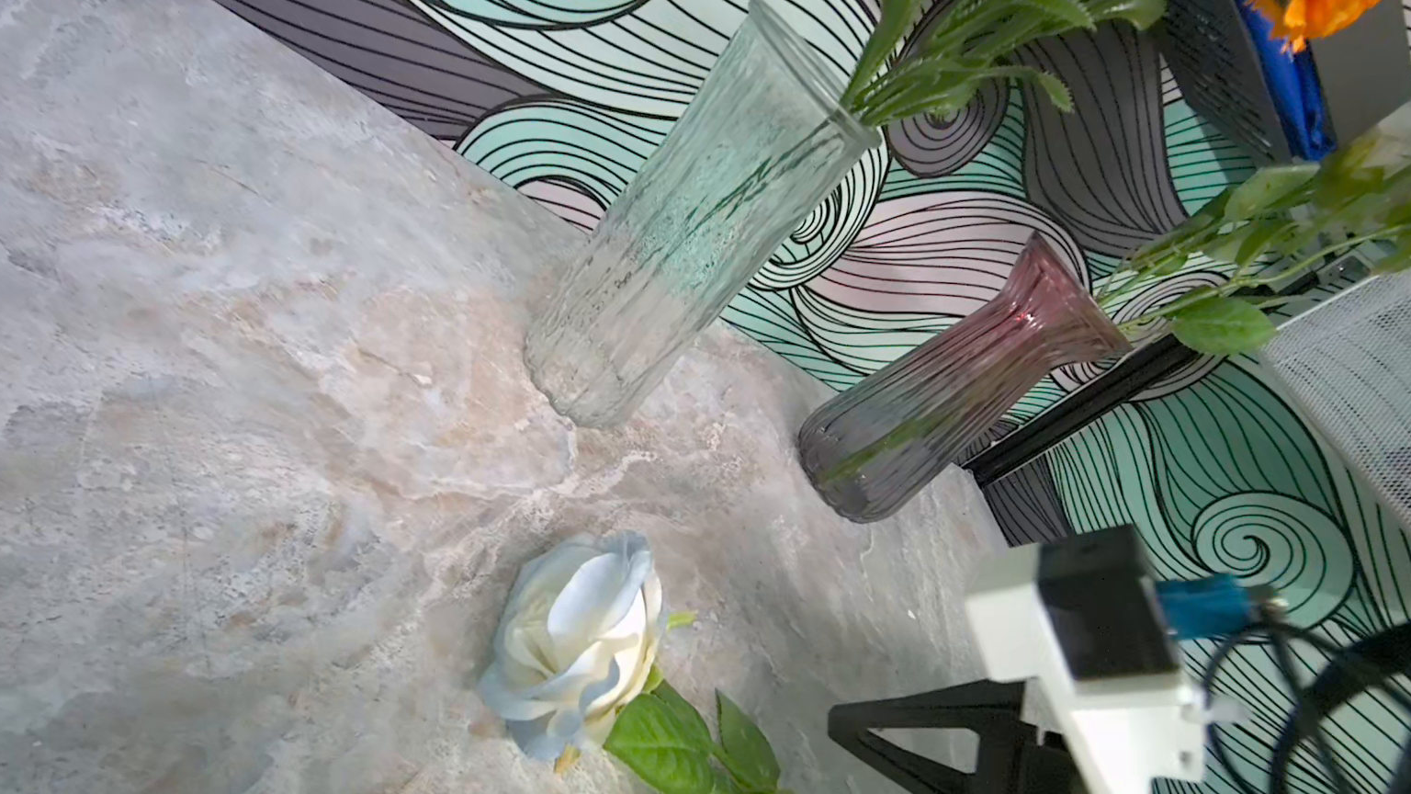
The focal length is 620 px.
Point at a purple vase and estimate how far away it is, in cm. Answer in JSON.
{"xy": [879, 441], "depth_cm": 48.3}
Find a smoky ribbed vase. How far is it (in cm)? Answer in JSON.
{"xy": [762, 146], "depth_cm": 26.3}
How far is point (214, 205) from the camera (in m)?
0.282
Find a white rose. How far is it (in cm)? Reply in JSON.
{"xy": [579, 632], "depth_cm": 22.3}
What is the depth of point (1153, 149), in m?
0.539
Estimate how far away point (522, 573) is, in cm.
26.9
